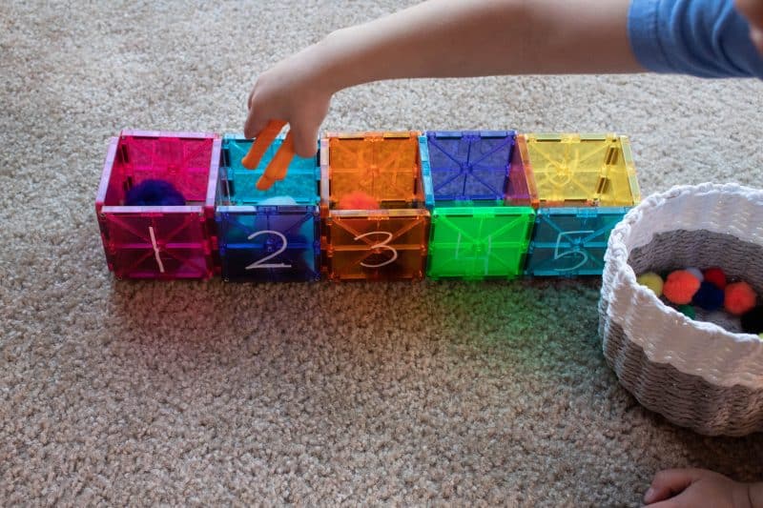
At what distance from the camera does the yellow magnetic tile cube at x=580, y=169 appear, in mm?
1054

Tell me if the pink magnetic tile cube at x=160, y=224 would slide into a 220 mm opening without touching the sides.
yes

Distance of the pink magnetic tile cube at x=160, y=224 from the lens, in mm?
972

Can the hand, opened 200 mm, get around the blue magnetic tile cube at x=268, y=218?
yes

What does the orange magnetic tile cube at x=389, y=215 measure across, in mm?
76

